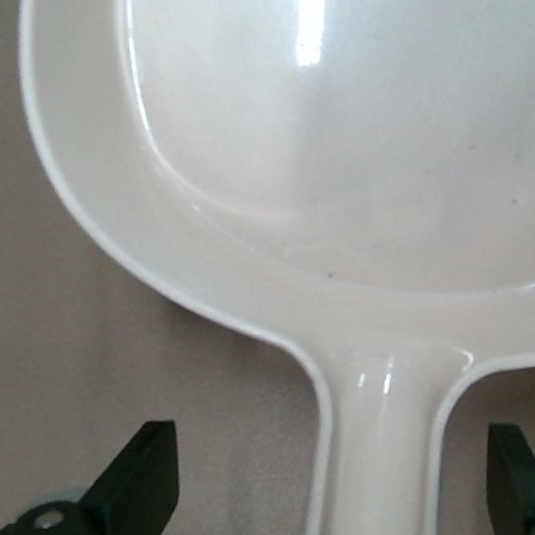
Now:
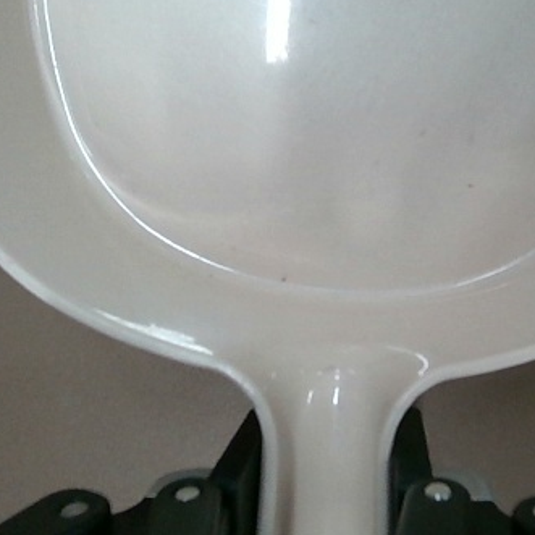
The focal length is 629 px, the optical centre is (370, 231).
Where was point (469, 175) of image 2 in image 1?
[510, 184]
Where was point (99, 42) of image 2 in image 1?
[164, 37]
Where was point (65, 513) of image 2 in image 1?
on the gripper
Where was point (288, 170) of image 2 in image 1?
[336, 168]
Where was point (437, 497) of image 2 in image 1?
on the gripper
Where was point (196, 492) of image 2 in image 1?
on the gripper
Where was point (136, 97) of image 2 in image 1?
[195, 90]
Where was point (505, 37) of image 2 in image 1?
out of view
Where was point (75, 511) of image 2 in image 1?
on the gripper
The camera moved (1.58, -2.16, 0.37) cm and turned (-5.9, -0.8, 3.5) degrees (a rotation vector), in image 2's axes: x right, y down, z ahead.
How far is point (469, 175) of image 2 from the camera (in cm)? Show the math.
Match in image 1: (510, 184)
Lens distortion: small
Without the rotation = (510, 184) rotated by (5.9, 0.8, -3.5) degrees = (516, 109)
Shift in y = 109 - 175 = -66 px
Pixels from centre = 109 - 231 = -122 px
Depth = (focal length * move down - pixels from centre * move ahead) / shift = (629 * (-2.16) - (-122) * 0.37) / (-66) = (-1358.64 - (-45.14)) / (-66) = -1313.5 / (-66) = 19.9 cm
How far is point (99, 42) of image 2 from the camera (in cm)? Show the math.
Match in image 1: (164, 37)
Lens distortion: small
Without the rotation = (164, 37) rotated by (5.9, 0.8, -3.5) degrees = (152, -22)
Shift in y = -22 - 42 = -64 px
Pixels from centre = -22 - 231 = -253 px
Depth = (focal length * move down - pixels from centre * move ahead) / shift = (629 * (-2.16) - (-253) * 0.37) / (-64) = (-1358.64 - (-93.61)) / (-64) = -1265.03 / (-64) = 19.8 cm
